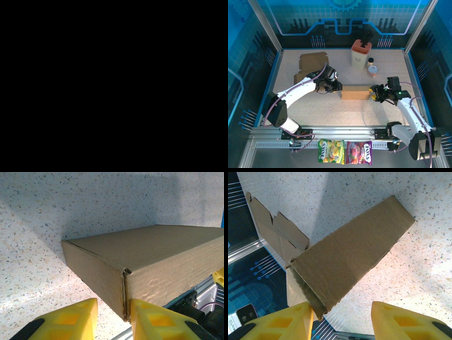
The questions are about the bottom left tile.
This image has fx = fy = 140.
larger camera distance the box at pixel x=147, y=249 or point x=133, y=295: the box at pixel x=147, y=249
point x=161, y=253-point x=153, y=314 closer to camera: point x=153, y=314
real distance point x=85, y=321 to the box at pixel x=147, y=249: 9 cm
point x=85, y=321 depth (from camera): 6 cm
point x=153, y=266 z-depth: 9 cm
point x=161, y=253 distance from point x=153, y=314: 6 cm
